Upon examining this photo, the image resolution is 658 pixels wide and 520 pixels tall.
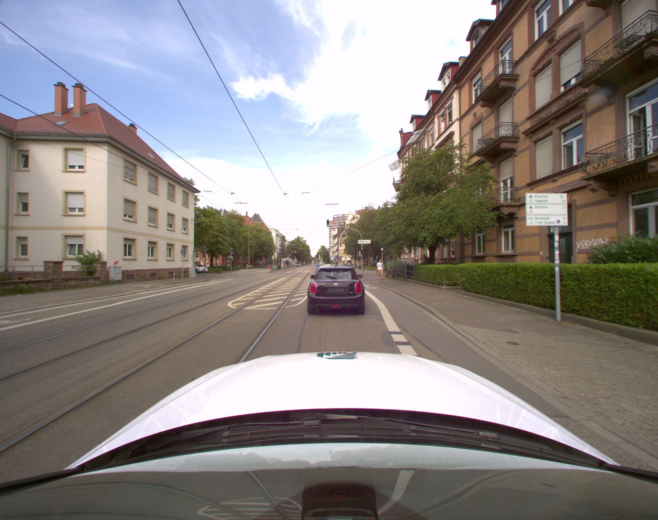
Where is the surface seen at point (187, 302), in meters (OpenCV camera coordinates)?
(-6.04, 1.79, 10.21)

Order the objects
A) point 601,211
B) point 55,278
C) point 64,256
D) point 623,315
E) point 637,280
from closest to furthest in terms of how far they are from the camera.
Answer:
point 637,280
point 623,315
point 601,211
point 55,278
point 64,256

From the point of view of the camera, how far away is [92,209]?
17.2 m

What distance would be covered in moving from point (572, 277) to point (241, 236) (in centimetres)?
6791

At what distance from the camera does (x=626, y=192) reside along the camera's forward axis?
30.1ft

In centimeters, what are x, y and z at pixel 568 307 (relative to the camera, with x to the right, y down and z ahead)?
(542, 111, 568)

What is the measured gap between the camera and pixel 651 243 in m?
7.03

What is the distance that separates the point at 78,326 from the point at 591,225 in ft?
59.2

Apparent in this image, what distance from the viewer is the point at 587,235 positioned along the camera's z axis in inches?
409

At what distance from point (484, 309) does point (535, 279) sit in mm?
1497

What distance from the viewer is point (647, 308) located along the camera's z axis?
422 cm

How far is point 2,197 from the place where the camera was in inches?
640

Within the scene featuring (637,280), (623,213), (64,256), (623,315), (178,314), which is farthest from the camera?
(64,256)

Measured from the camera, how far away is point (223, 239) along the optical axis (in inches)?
1896

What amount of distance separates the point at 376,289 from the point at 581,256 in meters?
9.12

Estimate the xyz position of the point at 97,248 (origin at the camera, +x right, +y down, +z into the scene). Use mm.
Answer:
(-16465, -692, 17196)

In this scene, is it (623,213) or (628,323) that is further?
(623,213)

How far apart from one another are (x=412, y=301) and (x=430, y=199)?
6.95 metres

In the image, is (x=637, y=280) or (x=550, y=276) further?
(x=550, y=276)

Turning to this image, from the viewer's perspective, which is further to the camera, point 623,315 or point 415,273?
point 415,273

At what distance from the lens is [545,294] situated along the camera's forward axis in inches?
245

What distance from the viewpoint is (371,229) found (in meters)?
50.5

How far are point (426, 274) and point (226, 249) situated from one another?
1708 inches
